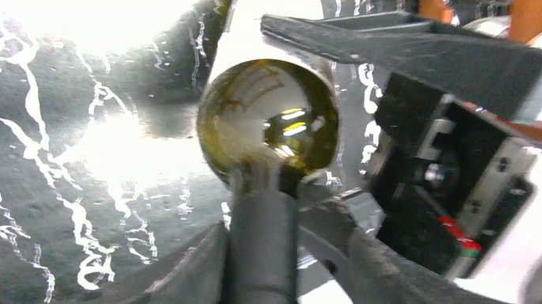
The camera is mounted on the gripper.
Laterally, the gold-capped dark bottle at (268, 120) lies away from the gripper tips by eight millimetres to the left.
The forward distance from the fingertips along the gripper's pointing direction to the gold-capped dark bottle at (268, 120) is thirty-nine millimetres.
